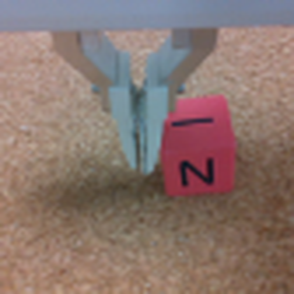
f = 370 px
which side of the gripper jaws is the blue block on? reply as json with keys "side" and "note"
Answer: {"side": "right", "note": "the block is pinkish red, not blue"}
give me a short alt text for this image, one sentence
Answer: a grey gripper beside a pinkish-red block on a tan, cork-like surface.
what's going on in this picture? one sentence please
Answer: a grey gripper with its jaws nearly closed is next to a pinkish-red block with black markings, on a speckled tan surface.
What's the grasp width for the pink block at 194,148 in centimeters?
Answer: About 3.1 centimetres.
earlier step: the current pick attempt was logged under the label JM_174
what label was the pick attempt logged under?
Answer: JM_174
